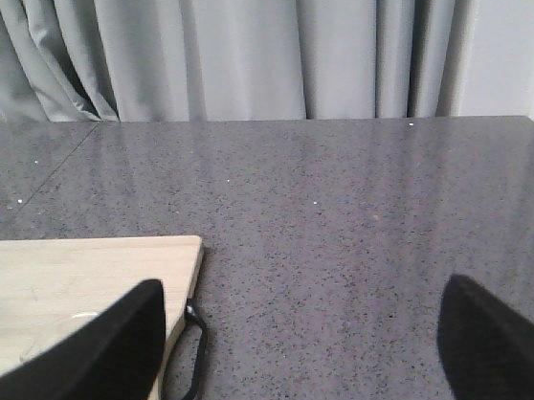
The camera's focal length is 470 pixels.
> Horizontal and vertical move so the jaws point at the black loop handle near <190, 359> (cm)?
left 8.6, down 17.3
> how far do I still have to push forward to be even with the black loop handle near <190, 359>
Answer in cm.
18.1
